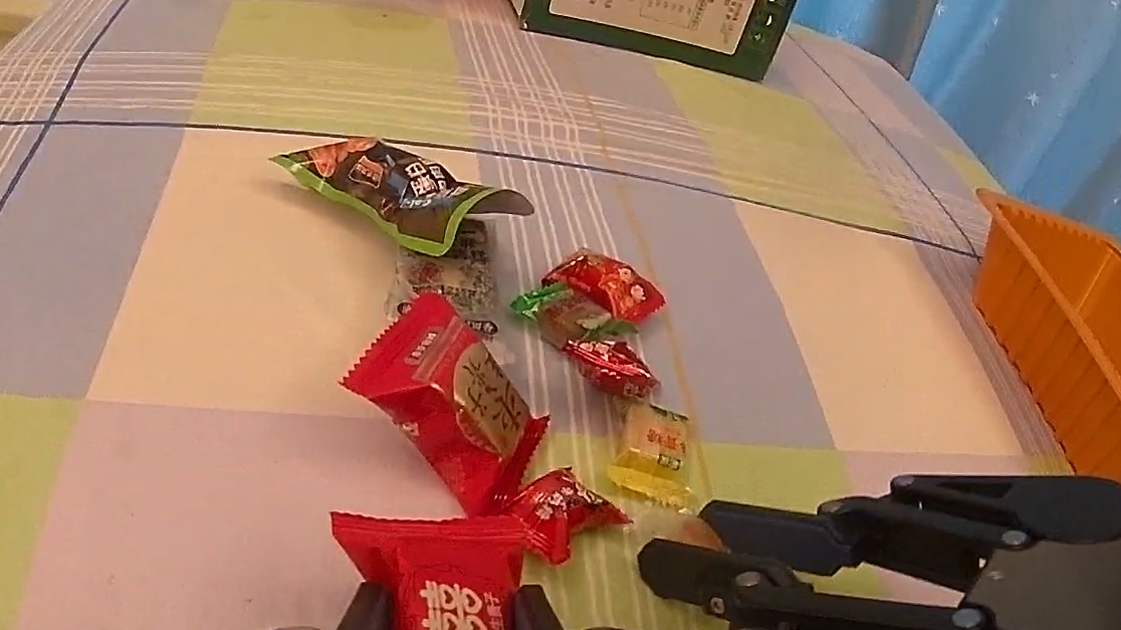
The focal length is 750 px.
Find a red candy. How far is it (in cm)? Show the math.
Pixel: (432, 375)
Endpoints: (385, 332), (523, 475)
Size in the image = sqrt((523 - 385)^2 + (475 - 332)^2) = 199 px
Physical size ≈ 6.3 cm
Distance = focal length * physical size / size in the image = 750 * 6.3 / 199 = 23.7 cm
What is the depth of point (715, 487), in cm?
26.5
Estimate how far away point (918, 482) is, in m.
0.20
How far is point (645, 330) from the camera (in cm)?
30.9
